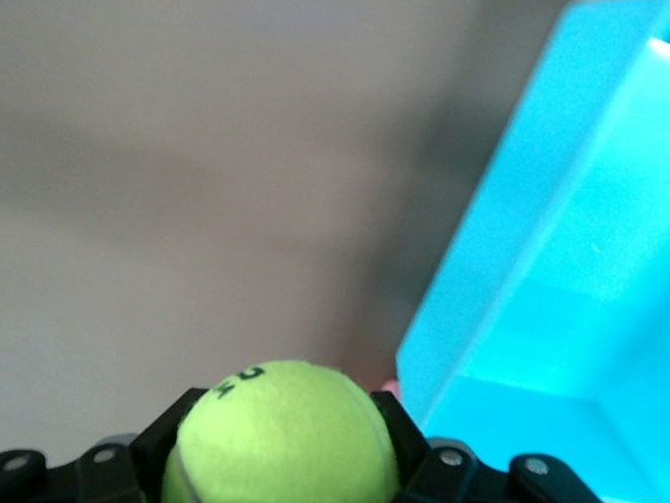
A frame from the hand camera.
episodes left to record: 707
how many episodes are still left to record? There are 707 episodes left to record.
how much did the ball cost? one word Unknown
How far is the tennis ball @ (285,446) to pixel (296,487)? About 0.9 cm.
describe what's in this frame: A yellow-green tennis ball sits between black gripper fingers at the bottom, with a bright blue plastic container on the right and a blurry greyish-beige surface behind.
what depth is pixel (296,487) at Maybe 10.3 cm.
i need the depth for the tennis ball @ (285,446) It's 10.7 cm away.
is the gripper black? Yes, it's black.
